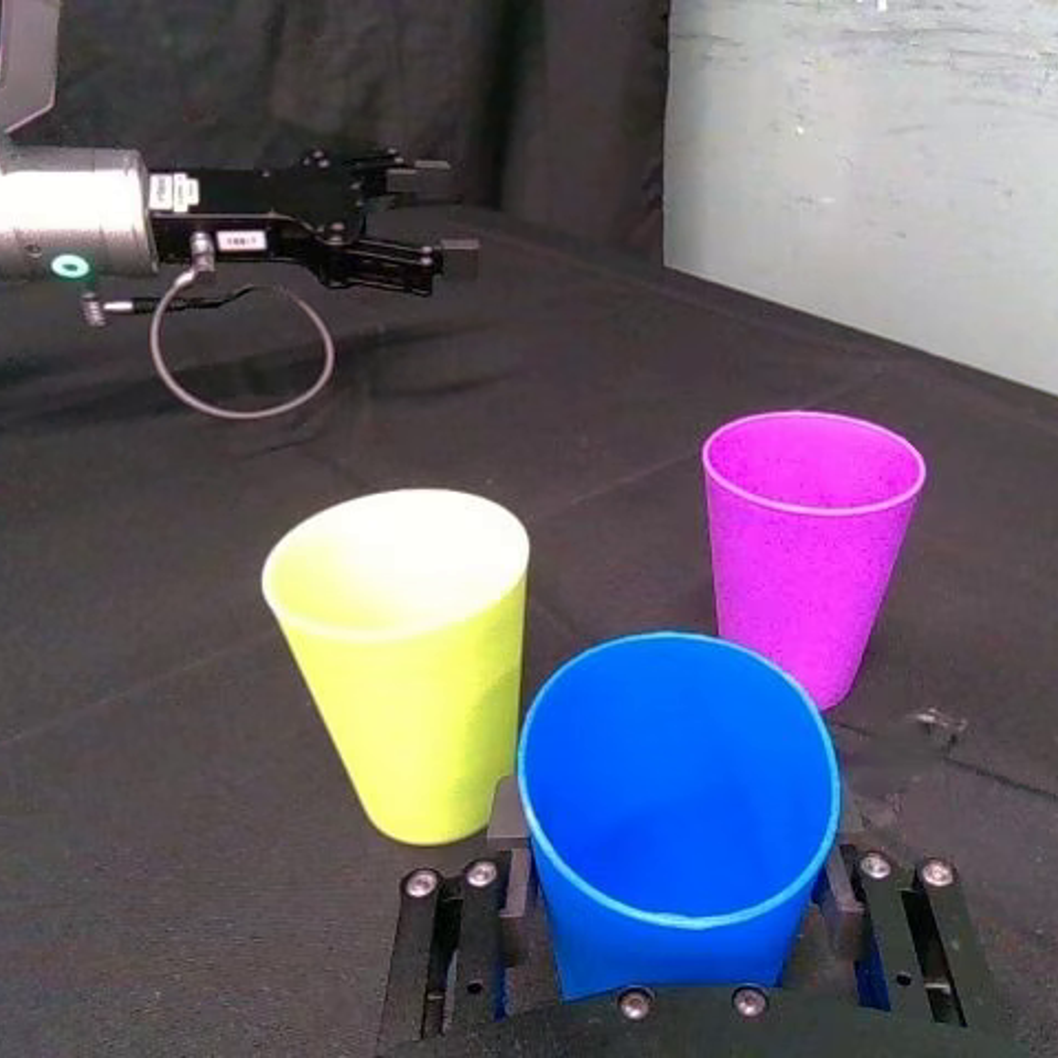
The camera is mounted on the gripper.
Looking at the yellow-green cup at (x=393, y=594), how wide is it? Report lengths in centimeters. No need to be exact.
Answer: About 5 centimeters across.
